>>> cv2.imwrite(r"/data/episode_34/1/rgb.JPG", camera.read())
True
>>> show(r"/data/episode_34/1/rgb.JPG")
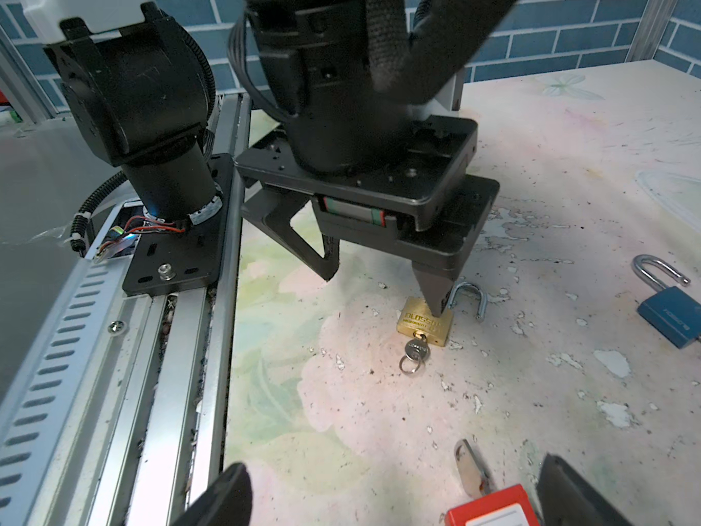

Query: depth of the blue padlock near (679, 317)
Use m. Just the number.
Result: 0.208
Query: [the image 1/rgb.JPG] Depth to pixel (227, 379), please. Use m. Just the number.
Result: 0.243
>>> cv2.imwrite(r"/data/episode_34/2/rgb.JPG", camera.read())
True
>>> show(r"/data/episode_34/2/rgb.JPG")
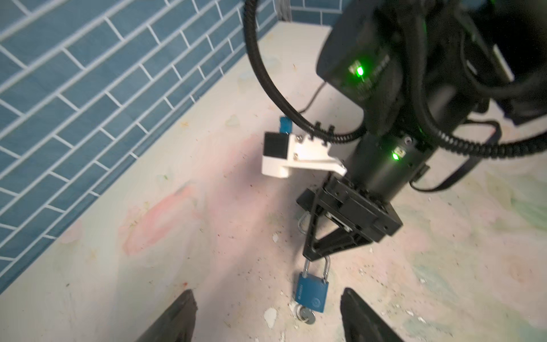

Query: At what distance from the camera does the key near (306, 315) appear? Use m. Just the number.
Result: 0.250
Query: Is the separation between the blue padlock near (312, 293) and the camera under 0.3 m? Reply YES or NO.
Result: YES
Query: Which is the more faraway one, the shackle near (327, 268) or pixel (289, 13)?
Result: pixel (289, 13)
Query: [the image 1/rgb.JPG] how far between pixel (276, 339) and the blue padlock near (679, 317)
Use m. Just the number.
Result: 0.279
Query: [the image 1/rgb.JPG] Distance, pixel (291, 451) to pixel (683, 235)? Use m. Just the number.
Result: 0.363
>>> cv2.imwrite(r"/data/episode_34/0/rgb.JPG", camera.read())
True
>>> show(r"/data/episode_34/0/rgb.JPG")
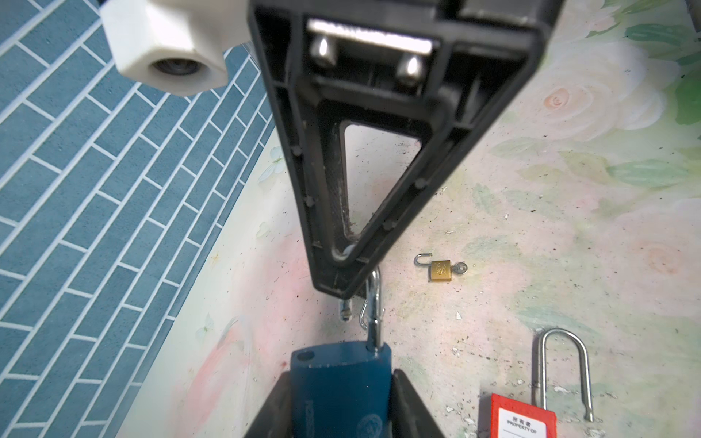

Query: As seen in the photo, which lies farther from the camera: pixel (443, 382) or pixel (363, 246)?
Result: pixel (443, 382)
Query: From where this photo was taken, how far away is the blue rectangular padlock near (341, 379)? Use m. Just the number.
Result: 0.083
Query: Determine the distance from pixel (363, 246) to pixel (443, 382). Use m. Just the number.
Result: 0.208
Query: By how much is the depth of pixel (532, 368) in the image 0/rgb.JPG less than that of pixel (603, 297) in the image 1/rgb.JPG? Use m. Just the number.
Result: 0.045
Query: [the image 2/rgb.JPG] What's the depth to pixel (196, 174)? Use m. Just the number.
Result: 0.411
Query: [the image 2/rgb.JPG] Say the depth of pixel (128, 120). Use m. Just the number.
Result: 0.460
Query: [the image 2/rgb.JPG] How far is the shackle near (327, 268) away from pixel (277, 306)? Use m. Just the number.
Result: 0.085
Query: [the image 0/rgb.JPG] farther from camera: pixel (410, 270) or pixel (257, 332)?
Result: pixel (257, 332)
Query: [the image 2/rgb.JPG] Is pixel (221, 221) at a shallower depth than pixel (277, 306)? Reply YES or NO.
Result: NO
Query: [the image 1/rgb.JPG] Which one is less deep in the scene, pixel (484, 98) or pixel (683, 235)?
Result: pixel (683, 235)
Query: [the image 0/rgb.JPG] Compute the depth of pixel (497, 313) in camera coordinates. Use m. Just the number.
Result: 0.228
